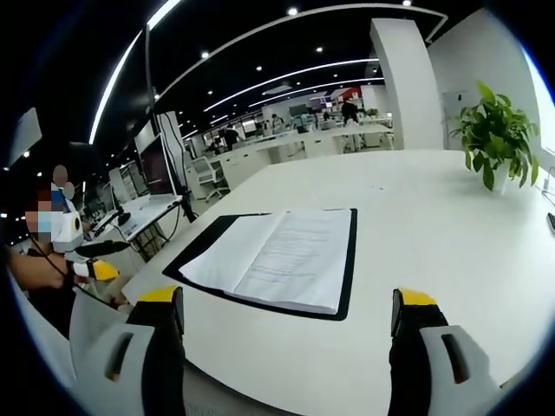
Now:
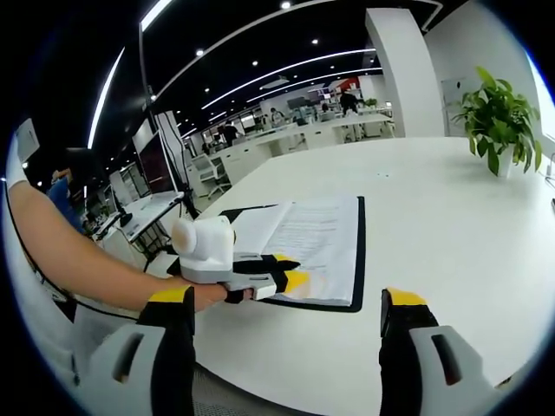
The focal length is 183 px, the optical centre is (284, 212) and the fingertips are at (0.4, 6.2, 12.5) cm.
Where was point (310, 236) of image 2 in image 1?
[302, 245]
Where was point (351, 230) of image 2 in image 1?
[342, 241]
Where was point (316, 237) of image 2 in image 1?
[308, 246]
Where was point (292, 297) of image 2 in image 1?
[282, 303]
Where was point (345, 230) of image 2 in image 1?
[336, 241]
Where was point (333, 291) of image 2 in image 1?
[321, 299]
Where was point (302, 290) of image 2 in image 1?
[291, 297]
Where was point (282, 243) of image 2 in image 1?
[275, 250]
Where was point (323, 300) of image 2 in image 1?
[310, 306]
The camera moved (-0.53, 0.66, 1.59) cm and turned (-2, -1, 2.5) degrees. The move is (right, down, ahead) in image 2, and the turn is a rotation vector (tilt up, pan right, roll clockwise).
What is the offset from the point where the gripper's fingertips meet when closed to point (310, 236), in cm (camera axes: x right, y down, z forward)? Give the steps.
In image 1: (302, 245)
Lens distortion: small
With the camera's turn undone = (302, 245) rotated by (2, 1, -2.5) degrees = (306, 238)
Shift in x = 306 - 310 = -4 px, too small to triangulate
Depth by eye ≈ 36.8 cm
Right of the camera = (x - centre x) · depth / focal length = (310 - 284) · 36.8 / 183 = 5.2 cm
Down from the camera = (y - centre y) · depth / focal length = (236 - 212) · 36.8 / 183 = 4.8 cm
From the fingertips = (right, down, depth) - fingertips = (5.2, 4.8, 36.8) - (0.4, 6.2, 12.5) = (4.8, -1.4, 24.3) cm
Would closing now pinch that exact spot? no
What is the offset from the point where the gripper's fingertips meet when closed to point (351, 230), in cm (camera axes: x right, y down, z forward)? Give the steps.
In image 1: (342, 241)
Lens distortion: small
With the camera's turn undone = (342, 241) rotated by (2, 1, -2.5) degrees = (346, 232)
Shift in x = 346 - 351 = -5 px, too small to triangulate
Depth by eye ≈ 34.5 cm
Right of the camera ≈ 13.3 cm
Down from the camera ≈ 3.6 cm
From the fingertips = (right, down, depth) - fingertips = (13.3, 3.6, 34.5) - (0.4, 6.2, 12.5) = (12.9, -2.6, 22.0) cm
Would closing now pinch that exact spot? no
